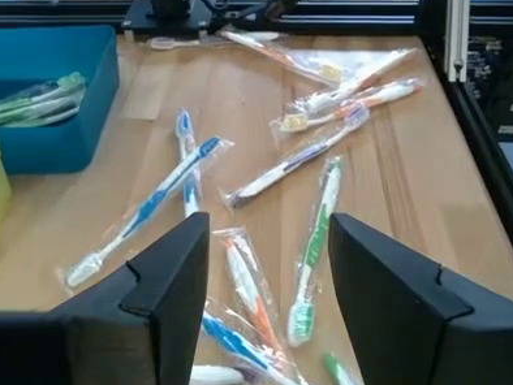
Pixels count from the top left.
If the hand keeps moving straight where it points, how far until the fingertips are level with the toothbrush at column 301, row 311 in metres?
0.154 metres
I'm aiming for the toothbrush at column 301, row 311: left or right from here?
right
As the gripper's camera sees it, which way, up or down, to aim at the toothbrush at column 301, row 311?
down
